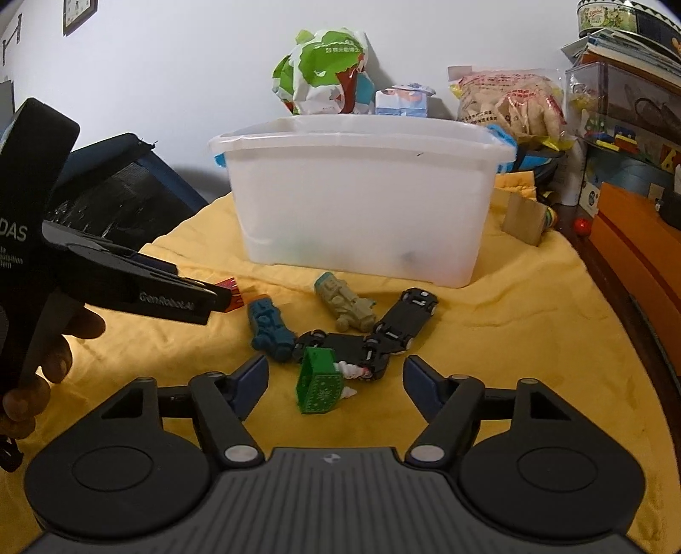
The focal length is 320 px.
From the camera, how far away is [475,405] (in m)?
0.075

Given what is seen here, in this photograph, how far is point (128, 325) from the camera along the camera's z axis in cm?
25.1

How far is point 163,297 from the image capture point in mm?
143

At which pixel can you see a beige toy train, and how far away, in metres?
(344,305), 0.255 metres

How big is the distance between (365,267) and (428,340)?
4.20 inches

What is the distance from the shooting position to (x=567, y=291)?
259 mm

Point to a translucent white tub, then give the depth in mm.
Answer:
(362, 204), 270 mm

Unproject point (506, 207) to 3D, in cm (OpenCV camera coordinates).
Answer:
(26.7, -12.2, 43.9)

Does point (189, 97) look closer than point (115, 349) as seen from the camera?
No

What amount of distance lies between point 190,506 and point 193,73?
1090 millimetres

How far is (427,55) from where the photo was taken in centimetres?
59.4

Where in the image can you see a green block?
(319, 381)

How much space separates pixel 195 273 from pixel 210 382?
0.263 meters

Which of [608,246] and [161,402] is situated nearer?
[161,402]

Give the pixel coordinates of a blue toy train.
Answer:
[270, 326]

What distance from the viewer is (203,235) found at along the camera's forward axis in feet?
1.336

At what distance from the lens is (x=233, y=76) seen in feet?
2.452

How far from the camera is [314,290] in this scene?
0.953 feet

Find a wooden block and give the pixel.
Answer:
(525, 217)

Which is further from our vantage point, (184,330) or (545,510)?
(184,330)

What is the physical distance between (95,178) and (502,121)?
758 mm

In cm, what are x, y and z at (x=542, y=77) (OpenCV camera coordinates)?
(43.7, -44.1, 46.2)
